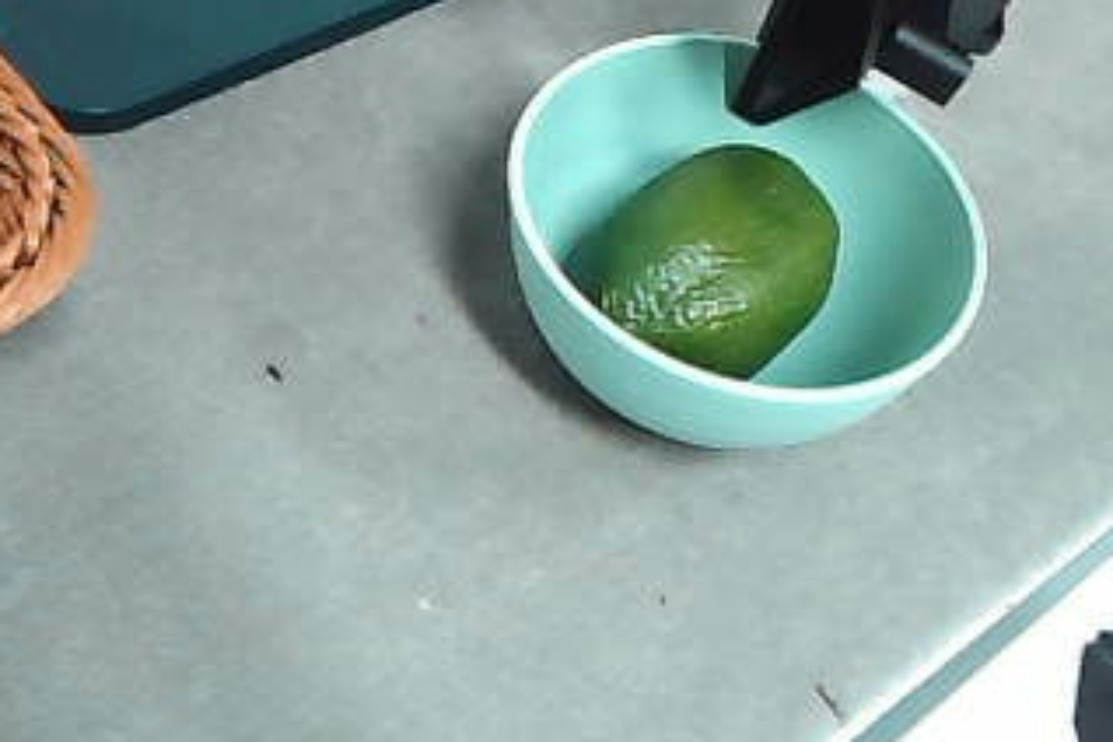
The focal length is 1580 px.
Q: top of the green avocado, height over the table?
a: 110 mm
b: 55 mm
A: b
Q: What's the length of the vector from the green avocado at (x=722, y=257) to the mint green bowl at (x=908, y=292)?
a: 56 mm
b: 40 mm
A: a
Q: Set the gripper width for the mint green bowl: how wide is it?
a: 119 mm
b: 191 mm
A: a
